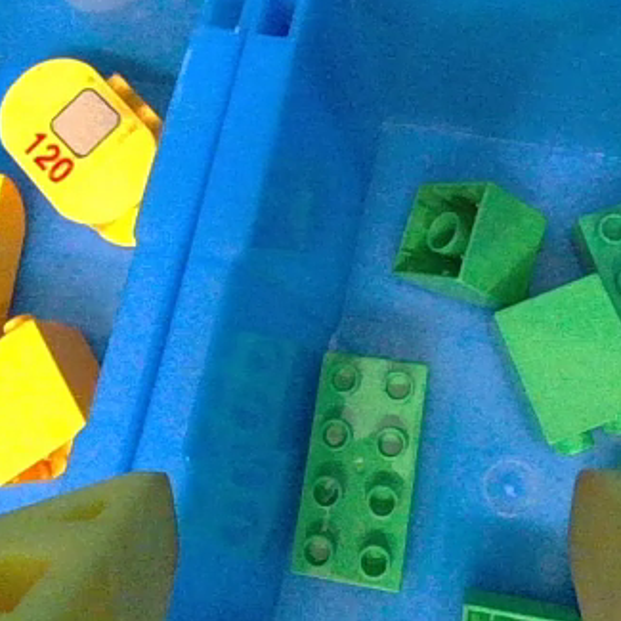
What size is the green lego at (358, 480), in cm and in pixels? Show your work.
True size ≈ 6.4 cm
Edge pixels: (345, 584), (375, 358)
Size in the image = √((375 − 345)² + (584 − 358)²) = 228 px
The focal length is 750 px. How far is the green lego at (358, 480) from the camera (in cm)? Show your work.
Depth = focal length × true size ÷ size in the image = 750 × 6.4 ÷ 228 = 21.1 cm
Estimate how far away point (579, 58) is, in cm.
19.3
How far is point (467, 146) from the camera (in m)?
0.252
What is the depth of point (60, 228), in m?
0.265
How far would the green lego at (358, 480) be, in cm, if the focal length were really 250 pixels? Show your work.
Depth = focal length × true size ÷ size in the image = 250 × 6.4 ÷ 228 = 7.0 cm
